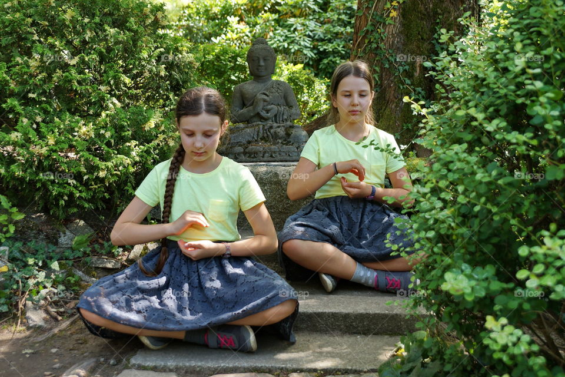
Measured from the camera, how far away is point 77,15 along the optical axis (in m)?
4.07

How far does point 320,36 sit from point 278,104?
6.66 metres

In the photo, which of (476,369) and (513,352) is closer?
(513,352)

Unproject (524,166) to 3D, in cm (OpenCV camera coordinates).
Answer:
(87, -8, 184)

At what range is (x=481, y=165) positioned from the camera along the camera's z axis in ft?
5.86

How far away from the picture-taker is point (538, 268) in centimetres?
136

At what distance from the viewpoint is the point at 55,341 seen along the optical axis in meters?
3.05

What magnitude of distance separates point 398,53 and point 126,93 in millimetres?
3255

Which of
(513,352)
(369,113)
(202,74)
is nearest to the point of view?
(513,352)

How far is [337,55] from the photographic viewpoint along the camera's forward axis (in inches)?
460

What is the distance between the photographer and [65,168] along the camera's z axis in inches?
149

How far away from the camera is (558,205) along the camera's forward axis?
5.49 feet

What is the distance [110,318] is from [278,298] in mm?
859

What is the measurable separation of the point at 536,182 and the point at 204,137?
176 cm

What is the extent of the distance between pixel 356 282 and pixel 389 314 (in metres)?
0.51

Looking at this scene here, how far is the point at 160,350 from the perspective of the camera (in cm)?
270

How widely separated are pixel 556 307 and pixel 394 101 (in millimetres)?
4547

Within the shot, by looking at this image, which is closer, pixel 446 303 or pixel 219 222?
pixel 446 303

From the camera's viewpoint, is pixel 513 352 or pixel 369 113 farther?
pixel 369 113

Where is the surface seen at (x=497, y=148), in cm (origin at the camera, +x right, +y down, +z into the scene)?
(80, -15, 190)

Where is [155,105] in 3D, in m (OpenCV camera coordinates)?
(-1.13, -0.74, 4.54)

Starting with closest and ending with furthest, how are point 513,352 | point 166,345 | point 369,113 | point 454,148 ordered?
1. point 513,352
2. point 454,148
3. point 166,345
4. point 369,113

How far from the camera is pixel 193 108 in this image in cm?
290
